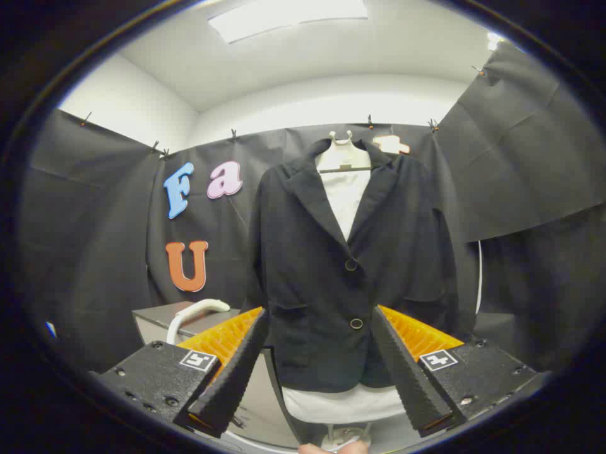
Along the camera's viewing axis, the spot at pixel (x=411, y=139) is 0.878 metres out.
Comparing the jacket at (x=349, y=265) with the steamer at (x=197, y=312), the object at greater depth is the steamer.
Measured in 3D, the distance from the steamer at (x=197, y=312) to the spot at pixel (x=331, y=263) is 0.500 metres.
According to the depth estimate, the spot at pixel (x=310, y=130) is 0.954 metres from the camera.
